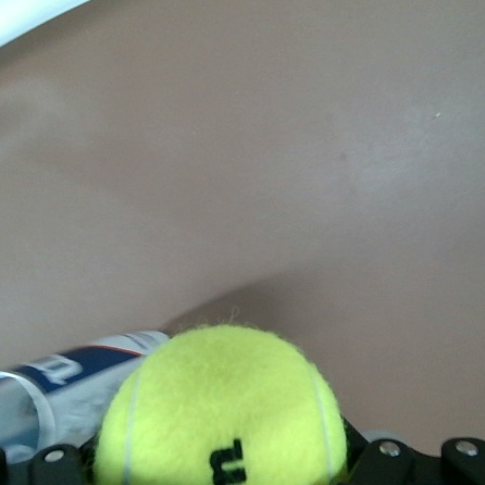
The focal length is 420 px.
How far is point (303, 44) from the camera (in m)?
0.477
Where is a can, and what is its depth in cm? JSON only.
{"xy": [38, 403], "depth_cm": 25.2}
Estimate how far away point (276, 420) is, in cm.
10.3
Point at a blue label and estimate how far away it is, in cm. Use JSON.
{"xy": [56, 371], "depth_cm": 28.0}
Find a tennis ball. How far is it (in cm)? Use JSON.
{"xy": [227, 420], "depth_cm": 10.0}
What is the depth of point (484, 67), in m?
0.461
